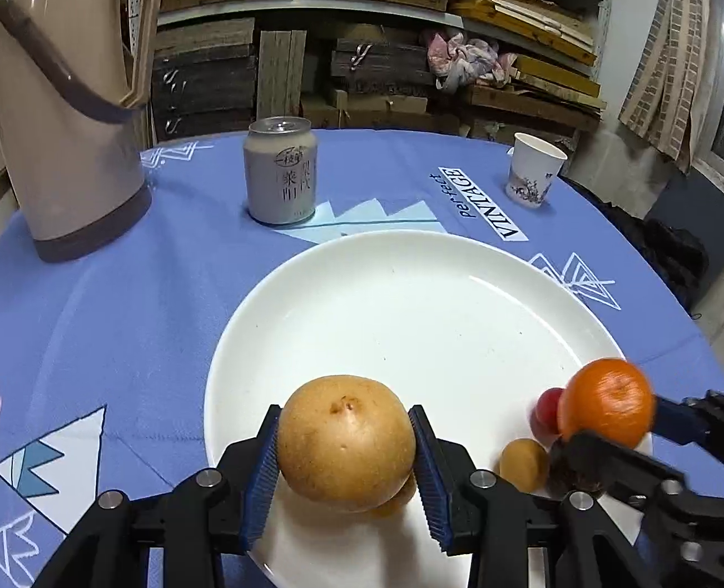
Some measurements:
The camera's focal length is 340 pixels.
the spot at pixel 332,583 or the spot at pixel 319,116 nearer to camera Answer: spot at pixel 332,583
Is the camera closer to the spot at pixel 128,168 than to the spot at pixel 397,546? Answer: no
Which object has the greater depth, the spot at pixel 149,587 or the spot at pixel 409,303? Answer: spot at pixel 409,303
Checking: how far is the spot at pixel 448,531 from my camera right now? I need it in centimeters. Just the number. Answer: 6.0
